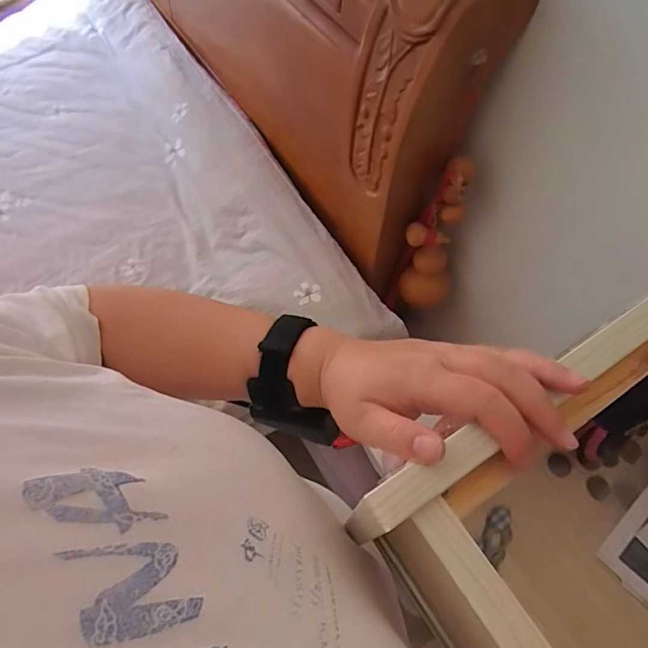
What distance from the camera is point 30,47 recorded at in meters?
1.223

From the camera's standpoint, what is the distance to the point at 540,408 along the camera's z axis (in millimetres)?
235

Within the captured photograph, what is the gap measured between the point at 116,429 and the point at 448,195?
620 mm

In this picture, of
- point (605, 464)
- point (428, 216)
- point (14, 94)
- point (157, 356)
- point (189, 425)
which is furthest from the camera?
point (14, 94)

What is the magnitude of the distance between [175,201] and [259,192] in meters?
0.225

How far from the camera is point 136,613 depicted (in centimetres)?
16.8

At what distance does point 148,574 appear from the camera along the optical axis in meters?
0.181

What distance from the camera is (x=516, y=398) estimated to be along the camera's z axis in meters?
0.237

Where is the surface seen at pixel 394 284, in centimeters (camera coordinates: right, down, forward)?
(14.1, -8.0, 93.4)

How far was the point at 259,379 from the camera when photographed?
1.029 feet

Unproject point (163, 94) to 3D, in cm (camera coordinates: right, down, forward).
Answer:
(-39.8, -57.0, 115.5)

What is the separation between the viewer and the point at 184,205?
1.017 meters

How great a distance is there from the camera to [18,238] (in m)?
1.025

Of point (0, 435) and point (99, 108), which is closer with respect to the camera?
point (0, 435)

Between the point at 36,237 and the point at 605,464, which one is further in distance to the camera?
the point at 36,237

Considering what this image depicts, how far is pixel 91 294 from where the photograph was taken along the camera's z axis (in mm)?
333

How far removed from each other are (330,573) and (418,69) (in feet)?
1.745

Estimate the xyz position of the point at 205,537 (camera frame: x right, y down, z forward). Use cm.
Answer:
(-5.3, 9.5, 20.7)

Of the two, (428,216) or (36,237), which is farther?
(36,237)

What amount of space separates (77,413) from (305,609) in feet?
0.459

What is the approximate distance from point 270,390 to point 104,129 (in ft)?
3.732

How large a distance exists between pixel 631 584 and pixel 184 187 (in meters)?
1.014

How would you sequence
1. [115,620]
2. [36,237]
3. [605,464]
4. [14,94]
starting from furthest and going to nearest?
[14,94] > [36,237] > [605,464] > [115,620]
